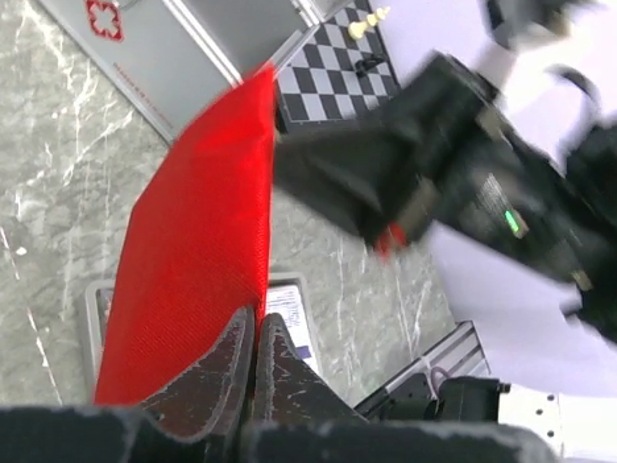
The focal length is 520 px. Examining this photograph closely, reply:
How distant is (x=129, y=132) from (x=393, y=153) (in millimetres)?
294

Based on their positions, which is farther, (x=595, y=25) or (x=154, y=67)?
(x=595, y=25)

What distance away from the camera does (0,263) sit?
1.176ft

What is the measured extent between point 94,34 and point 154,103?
7.4cm

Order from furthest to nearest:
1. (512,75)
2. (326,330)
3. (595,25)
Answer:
(595,25), (326,330), (512,75)

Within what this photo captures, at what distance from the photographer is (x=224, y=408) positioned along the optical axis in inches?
3.05

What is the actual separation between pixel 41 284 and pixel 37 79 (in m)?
0.173

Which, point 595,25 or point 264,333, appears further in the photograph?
point 595,25

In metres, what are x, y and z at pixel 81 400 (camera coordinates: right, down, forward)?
(-0.170, 0.126, 0.371)

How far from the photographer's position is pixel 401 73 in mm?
852

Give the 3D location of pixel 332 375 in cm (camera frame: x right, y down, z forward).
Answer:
(2.7, 16.2, 57.6)

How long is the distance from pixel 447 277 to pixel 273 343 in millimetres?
764

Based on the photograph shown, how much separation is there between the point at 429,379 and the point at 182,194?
0.598m

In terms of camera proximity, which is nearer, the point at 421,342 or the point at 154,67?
the point at 154,67

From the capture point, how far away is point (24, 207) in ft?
1.252

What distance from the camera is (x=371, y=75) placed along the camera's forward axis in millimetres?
790

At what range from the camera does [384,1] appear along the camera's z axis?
0.847 metres

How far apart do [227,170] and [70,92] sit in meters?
0.314

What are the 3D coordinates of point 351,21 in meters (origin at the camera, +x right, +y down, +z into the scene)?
(0.063, -0.311, 0.789)

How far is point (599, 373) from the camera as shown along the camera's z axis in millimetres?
745

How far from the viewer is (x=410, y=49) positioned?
837 mm

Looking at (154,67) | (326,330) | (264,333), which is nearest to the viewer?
(264,333)

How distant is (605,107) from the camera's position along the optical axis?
26.95 inches
